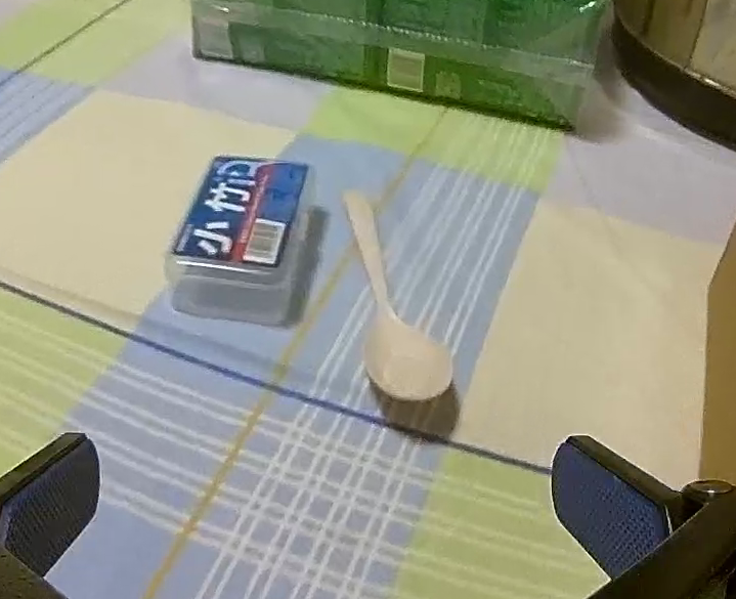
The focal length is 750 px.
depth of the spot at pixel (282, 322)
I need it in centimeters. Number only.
33.6
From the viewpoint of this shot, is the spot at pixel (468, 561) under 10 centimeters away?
Nope.
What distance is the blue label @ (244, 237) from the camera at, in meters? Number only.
0.327
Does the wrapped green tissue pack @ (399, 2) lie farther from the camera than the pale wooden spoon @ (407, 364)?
Yep.
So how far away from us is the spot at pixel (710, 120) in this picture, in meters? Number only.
0.458
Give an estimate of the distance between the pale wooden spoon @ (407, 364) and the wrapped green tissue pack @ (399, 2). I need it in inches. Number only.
9.1
